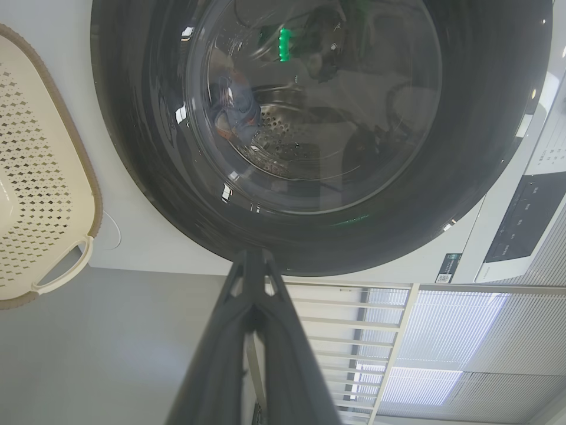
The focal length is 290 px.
[request] How far is it from the point at (32, 163) over to the point at (249, 202)? (Unit: cm) Number only.
[reply] 32.1
[request] How far does the point at (209, 19) lie from the point of view of this shot? (Unit: cm) Number only.
[reply] 30.3
[request] Quick check: how far is the point at (439, 64) from the point at (209, 19)? (Unit: cm) Number only.
[reply] 24.5
[request] Is the distance from the camera to the point at (249, 202) smaller than the distance from the camera to the point at (439, 64)?
[reply] No.
[request] How far does the point at (5, 105) lie from the point of view of this shot? (Unit: cm) Number only.
[reply] 33.9
[request] Camera distance of the point at (507, 36)? (Unit: cm) Number only.
[reply] 25.1
